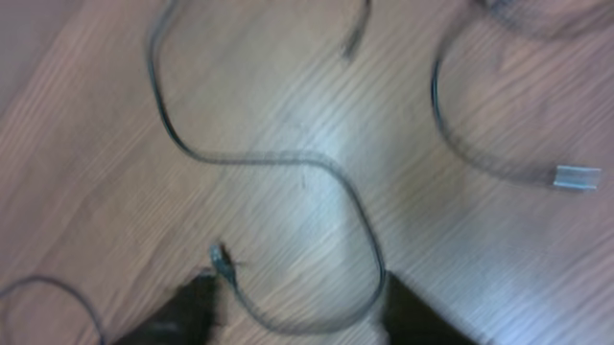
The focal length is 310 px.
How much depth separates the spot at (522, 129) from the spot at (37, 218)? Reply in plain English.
The spot at (37, 218) is more remote from the camera than the spot at (522, 129) by 0.103 m.

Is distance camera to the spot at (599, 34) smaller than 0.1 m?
no

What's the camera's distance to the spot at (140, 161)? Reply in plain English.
The spot at (140, 161) sits 0.342 m from the camera.

